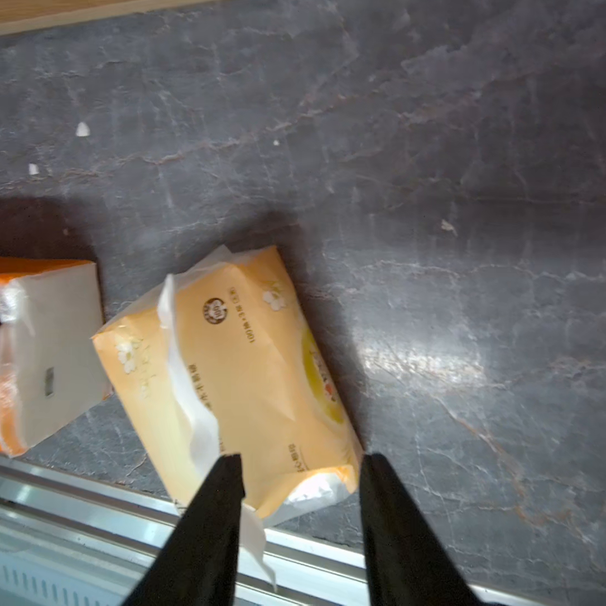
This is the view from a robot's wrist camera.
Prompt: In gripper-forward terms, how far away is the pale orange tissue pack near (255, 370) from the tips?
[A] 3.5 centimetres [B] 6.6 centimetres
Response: [B] 6.6 centimetres

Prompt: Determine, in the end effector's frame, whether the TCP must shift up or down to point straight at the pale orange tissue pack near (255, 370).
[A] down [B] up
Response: [A] down

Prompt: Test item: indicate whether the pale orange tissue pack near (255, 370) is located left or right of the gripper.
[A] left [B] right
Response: [A] left

